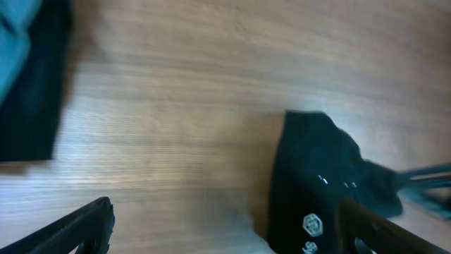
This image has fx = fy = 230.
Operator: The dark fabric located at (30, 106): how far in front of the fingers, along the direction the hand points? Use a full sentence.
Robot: Depth-wise, along the approach, the dark fabric located at (30, 106) lies in front of the fingers by 12.6 cm.
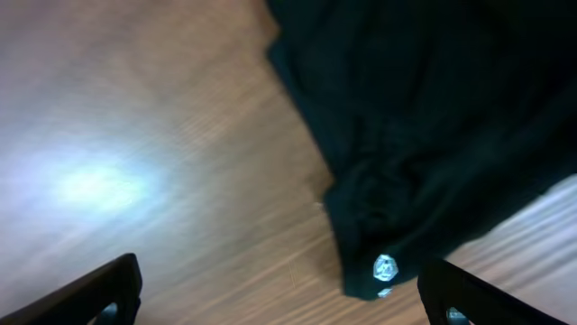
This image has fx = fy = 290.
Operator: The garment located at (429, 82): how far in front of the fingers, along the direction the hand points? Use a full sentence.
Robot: Depth-wise, along the approach, the garment located at (429, 82) lies in front of the fingers by 15.0 cm.
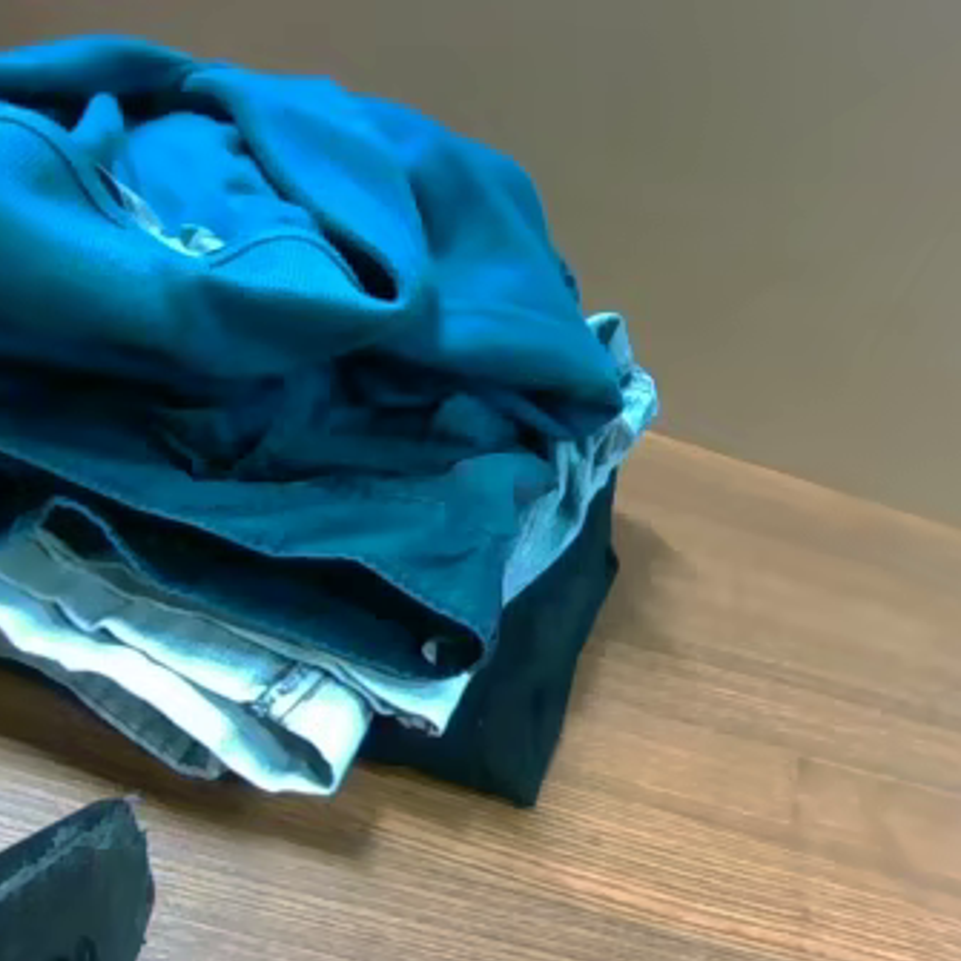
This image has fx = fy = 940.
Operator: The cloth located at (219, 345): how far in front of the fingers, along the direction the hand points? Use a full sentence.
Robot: Depth-wise, along the approach, the cloth located at (219, 345) lies in front of the fingers by 18.4 cm.
